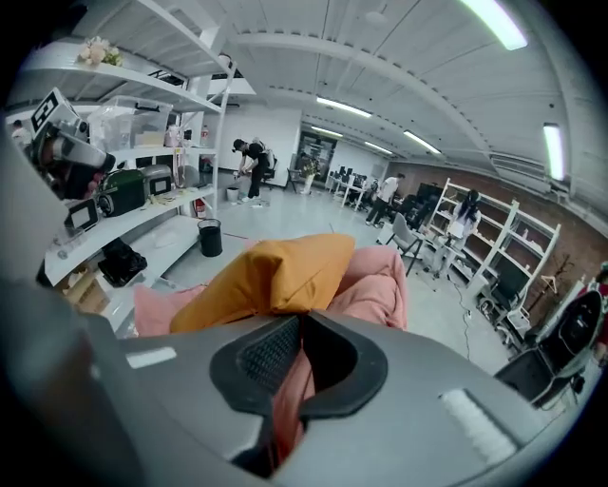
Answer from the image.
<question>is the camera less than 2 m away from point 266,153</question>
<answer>No</answer>
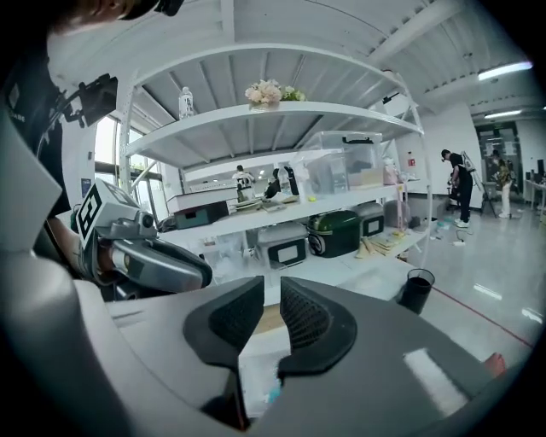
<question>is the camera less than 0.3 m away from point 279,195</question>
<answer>No</answer>
